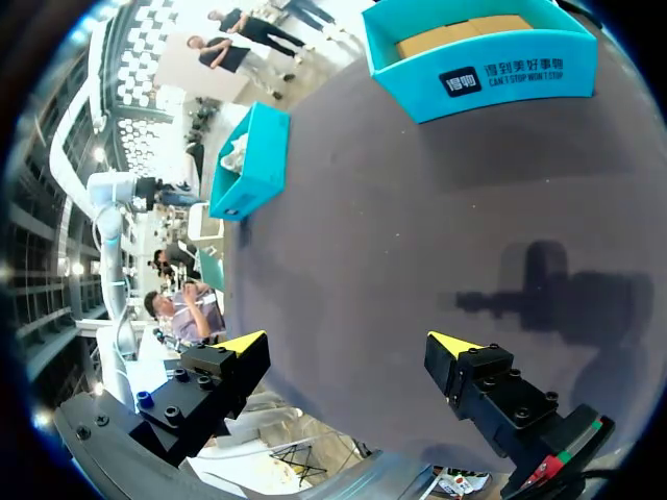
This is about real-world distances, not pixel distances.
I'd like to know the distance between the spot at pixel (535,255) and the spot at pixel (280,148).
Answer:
Roughly 26.6 inches
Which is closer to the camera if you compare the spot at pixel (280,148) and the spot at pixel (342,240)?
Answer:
The spot at pixel (342,240)
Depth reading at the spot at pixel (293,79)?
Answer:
Roughly 91.9 inches
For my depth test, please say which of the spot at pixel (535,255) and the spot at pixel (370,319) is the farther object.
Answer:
The spot at pixel (370,319)
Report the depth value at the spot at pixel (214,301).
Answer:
Roughly 62.9 inches
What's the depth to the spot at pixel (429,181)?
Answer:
Roughly 12.5 inches
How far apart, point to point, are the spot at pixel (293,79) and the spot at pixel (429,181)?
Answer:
Roughly 129.5 inches
